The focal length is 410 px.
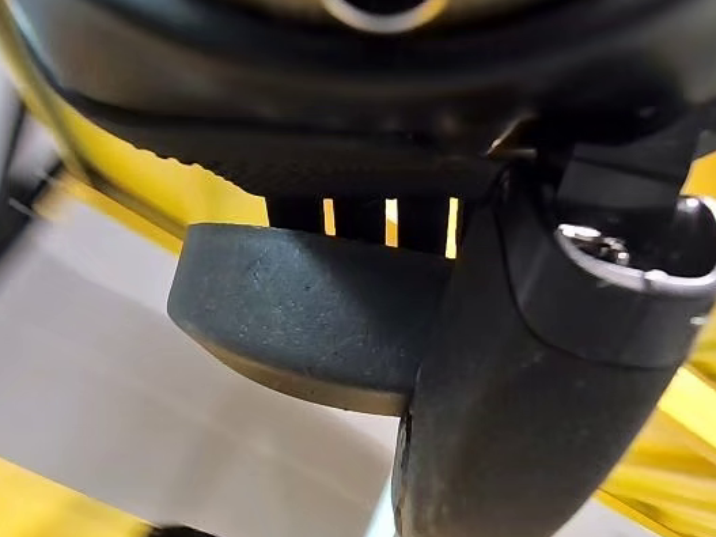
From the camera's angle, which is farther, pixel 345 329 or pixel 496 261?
pixel 345 329

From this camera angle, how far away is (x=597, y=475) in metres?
0.066

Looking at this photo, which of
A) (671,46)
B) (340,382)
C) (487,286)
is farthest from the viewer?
(340,382)

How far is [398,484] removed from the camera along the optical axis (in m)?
0.094

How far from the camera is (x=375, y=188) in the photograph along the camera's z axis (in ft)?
0.234

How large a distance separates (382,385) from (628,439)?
0.044 meters

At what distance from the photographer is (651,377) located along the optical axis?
56 mm

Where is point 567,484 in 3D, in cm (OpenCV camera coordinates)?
(3.6, 3.7, 6.7)

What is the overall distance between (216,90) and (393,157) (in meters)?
0.024

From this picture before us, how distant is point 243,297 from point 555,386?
67 mm

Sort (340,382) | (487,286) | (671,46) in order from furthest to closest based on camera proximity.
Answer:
(340,382) > (487,286) > (671,46)

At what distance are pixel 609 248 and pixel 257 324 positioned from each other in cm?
7.0

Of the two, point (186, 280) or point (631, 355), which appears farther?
point (186, 280)

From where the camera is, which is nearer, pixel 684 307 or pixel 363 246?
pixel 684 307

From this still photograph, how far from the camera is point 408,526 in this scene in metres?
0.092

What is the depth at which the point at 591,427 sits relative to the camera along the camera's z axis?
6.1 centimetres

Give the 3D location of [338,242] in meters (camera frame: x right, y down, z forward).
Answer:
(-0.004, -0.006, 0.091)

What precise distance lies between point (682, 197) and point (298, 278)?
7.1 cm

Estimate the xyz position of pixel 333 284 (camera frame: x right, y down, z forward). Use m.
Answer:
(-0.005, 0.004, 0.089)

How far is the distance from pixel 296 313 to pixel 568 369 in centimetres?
5.5

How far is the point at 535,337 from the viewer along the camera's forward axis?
0.189ft

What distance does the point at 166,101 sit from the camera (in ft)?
0.185

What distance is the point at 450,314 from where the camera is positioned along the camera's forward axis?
7.1 cm
